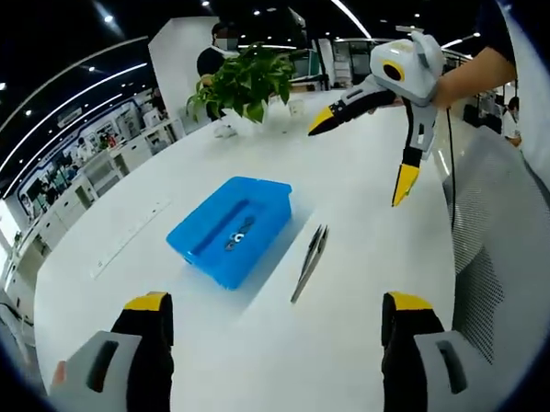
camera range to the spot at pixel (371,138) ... 491 mm
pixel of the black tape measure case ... black tape measure case not visible
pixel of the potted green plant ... (245,78)
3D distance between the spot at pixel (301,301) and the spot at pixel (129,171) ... 2606 mm
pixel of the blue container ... (233,225)
